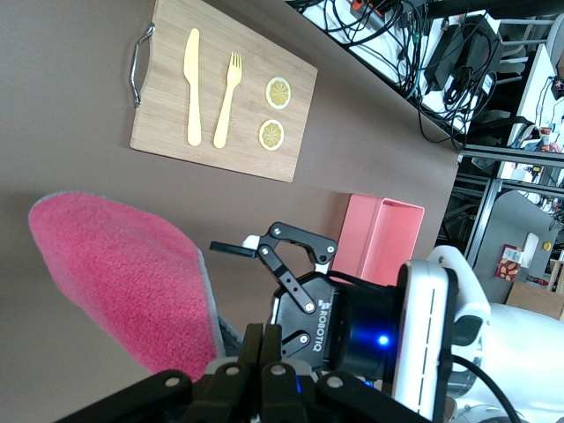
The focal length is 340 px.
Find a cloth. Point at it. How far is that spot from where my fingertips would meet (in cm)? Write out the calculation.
Where the fingertips would meet: pixel (263, 344), depth ≈ 16.4 cm
Cloth: pixel (123, 282), depth ≈ 20.3 cm
Forward = object depth - fingertip depth = 20.3 - 16.4 = 3.9 cm
Right of the fingertips ≈ -8.6 cm
Down from the fingertips ≈ -2.2 cm
Straight-line distance = √(forward² + right² + down²) = √(3.9² + (-8.6)² + (-2.2)²) = 9.7 cm
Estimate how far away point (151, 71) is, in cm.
51.2
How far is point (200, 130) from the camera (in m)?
0.591
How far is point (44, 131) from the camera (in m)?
0.445
